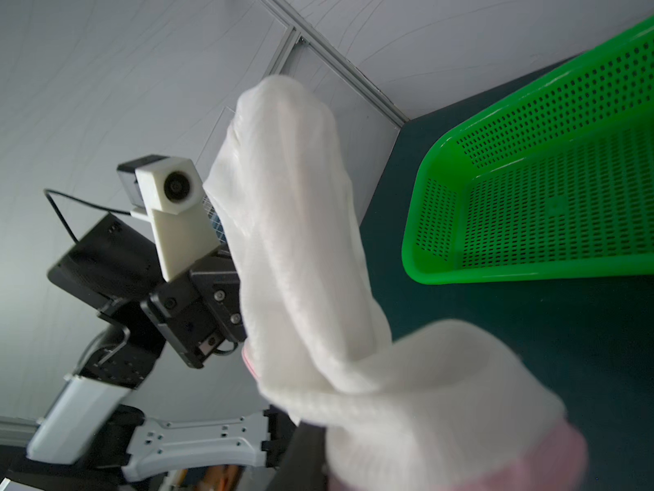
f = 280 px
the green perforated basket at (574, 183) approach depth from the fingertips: 307 millimeters.
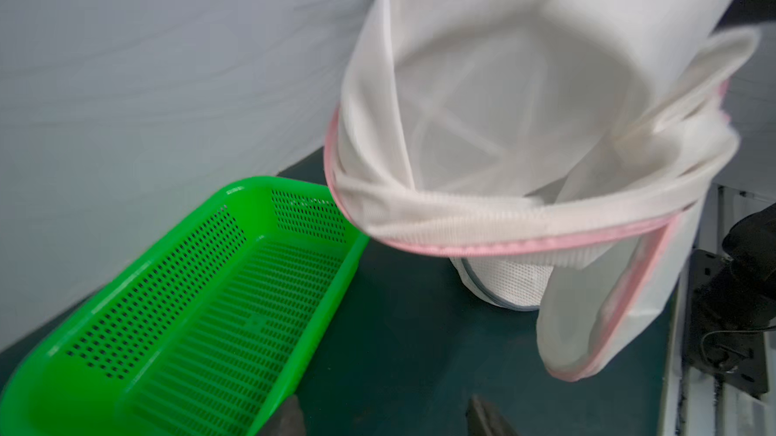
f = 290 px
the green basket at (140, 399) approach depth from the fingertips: 168 millimeters.
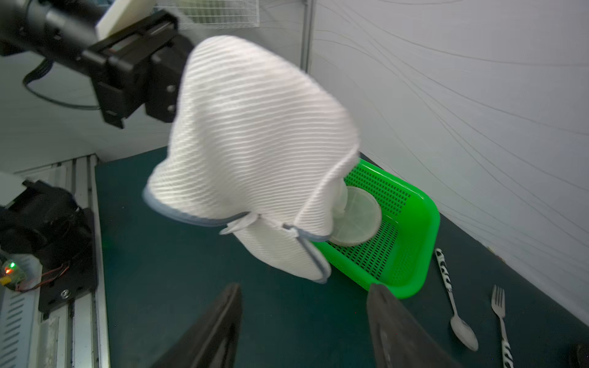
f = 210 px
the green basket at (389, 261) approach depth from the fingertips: 278 millimeters.
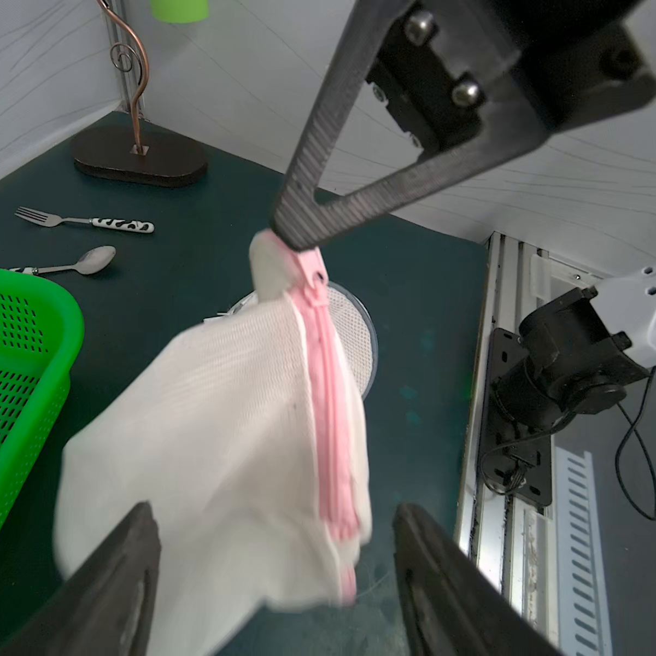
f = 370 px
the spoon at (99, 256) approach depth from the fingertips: 385 millimeters.
